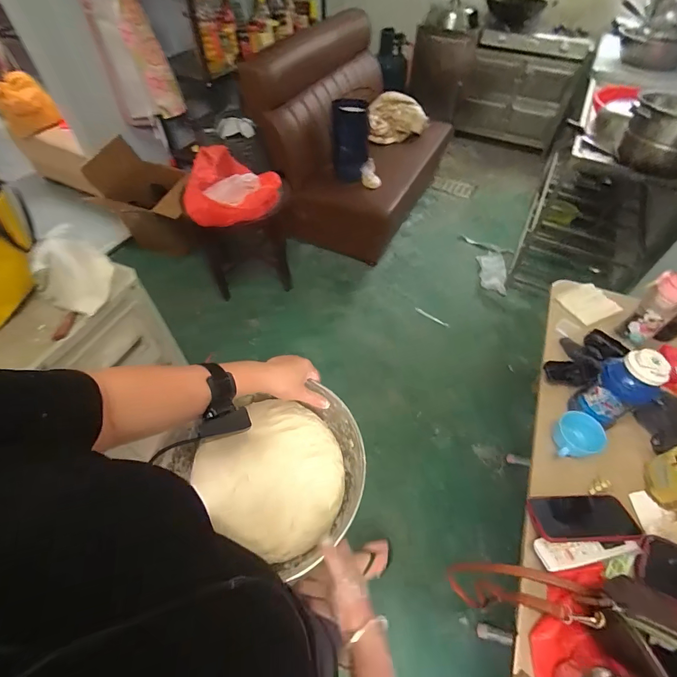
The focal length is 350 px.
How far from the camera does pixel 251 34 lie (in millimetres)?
1730

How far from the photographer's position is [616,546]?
0.546m

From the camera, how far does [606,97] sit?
167.7 centimetres

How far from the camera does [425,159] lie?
1998mm

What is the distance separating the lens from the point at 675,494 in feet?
1.885

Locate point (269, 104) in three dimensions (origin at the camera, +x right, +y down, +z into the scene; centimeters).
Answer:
(-32.4, -110.2, 166.4)

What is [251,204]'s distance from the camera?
1331 mm

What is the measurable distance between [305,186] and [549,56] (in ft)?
5.486

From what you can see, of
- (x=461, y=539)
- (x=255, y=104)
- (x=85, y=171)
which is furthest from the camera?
(x=85, y=171)

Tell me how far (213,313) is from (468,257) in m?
1.377

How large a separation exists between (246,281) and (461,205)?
56.18 inches

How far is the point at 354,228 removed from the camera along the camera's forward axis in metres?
1.793

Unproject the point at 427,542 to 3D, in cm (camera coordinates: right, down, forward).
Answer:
(30.7, 69.6, 120.4)

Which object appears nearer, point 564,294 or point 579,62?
point 564,294

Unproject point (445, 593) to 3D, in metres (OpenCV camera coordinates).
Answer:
(0.339, 0.803, 1.112)

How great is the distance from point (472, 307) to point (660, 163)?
82.7 cm

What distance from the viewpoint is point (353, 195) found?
5.880 feet

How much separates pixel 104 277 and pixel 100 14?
120.3cm

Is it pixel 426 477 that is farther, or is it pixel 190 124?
pixel 190 124

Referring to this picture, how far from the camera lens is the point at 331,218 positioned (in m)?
1.802

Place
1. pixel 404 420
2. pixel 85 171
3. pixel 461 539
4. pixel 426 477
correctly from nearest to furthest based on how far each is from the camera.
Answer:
pixel 461 539 → pixel 426 477 → pixel 404 420 → pixel 85 171

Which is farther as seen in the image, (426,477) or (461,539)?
(426,477)

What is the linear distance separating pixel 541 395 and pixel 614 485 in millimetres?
194
